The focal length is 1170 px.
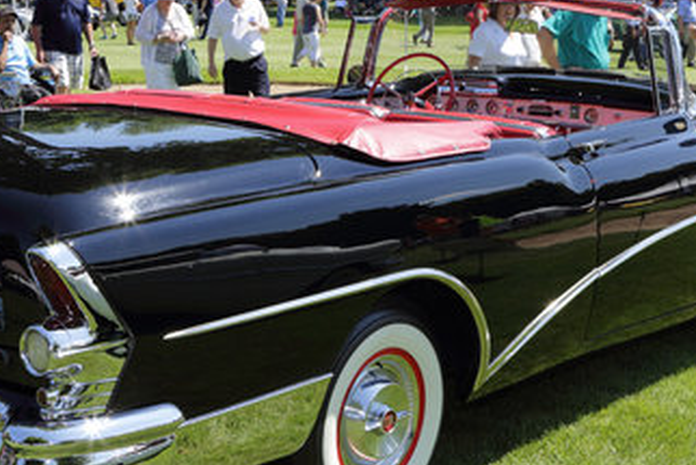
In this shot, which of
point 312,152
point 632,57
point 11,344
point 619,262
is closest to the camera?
point 11,344

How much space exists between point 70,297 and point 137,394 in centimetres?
29

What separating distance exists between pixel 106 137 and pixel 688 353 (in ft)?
10.3

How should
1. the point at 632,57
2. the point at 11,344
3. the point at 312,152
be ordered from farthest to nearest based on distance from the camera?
the point at 632,57, the point at 312,152, the point at 11,344

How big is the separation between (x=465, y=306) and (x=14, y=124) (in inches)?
62.4

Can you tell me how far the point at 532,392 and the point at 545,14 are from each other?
2.33 m

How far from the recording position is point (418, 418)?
12.2 feet

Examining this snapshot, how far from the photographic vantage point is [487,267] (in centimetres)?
369

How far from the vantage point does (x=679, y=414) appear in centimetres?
466

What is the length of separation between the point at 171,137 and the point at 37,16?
8.20 m

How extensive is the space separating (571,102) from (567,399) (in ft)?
4.75

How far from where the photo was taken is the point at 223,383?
295cm

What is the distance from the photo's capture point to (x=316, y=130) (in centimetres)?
370

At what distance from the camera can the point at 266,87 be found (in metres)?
9.96

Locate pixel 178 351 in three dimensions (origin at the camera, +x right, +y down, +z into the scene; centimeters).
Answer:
(-41, 29, 283)

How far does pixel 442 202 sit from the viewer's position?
11.7 ft

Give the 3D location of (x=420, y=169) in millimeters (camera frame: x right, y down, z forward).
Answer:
(223, -195, 3638)

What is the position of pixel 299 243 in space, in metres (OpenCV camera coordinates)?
(-0.13, 0.03, 3.10)

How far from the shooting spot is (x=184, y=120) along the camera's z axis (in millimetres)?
3861

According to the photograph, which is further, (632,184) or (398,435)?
(632,184)

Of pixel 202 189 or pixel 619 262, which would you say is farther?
pixel 619 262

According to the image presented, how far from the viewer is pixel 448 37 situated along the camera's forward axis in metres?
12.3
